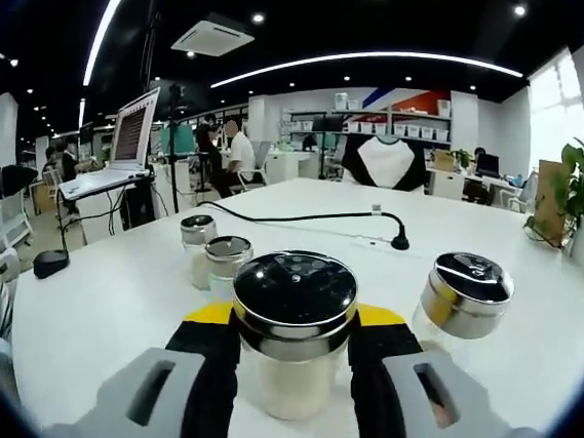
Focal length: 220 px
Comparing the surface at <303, 186> with the surface at <202, 48>, the object at greater depth is the surface at <202, 48>.
Between the black gooseneck microphone at <399, 240> and the surface at <247, 27>, the lens is nearest to the black gooseneck microphone at <399, 240>.
The range from the camera to the surface at <254, 102> is 5.44 m.
Of the two, the surface at <118, 219> and the surface at <157, 266>, the one nearest the camera is the surface at <157, 266>.
The distance between the camera and the surface at <455, 93> comes out to 3.07 m.
As the crow flies, the black gooseneck microphone at <399, 240> to the surface at <118, 219> is 2.10 m.
